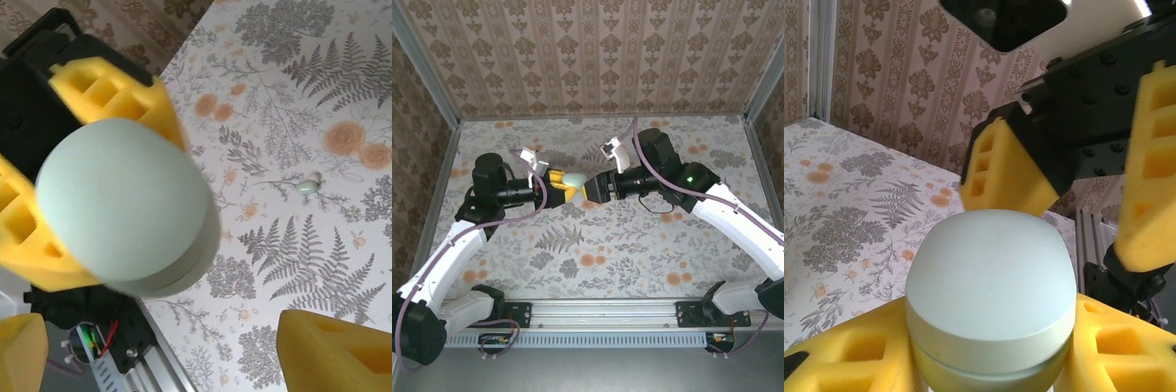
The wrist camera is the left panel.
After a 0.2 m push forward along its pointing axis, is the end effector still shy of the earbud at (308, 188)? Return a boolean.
True
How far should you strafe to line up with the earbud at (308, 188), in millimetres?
Right 166 mm
